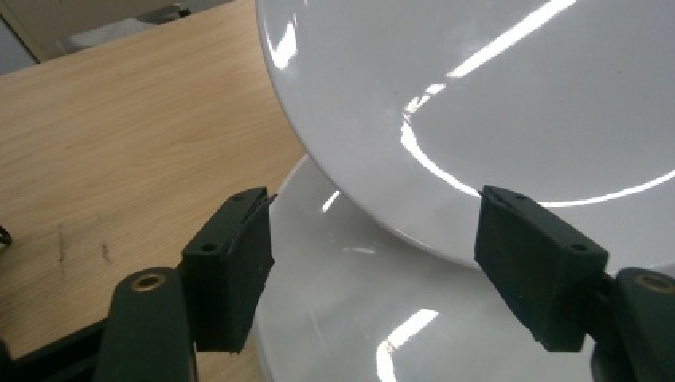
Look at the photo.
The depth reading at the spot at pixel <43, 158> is 24.3 centimetres.
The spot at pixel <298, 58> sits 12.7 centimetres from the camera.
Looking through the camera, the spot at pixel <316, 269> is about 15.1 centimetres away.
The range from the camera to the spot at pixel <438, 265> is 15.0 centimetres.
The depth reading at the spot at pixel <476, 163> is 13.4 centimetres.
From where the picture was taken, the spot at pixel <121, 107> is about 27.9 centimetres away.
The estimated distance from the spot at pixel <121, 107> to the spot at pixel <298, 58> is 22.3 centimetres.
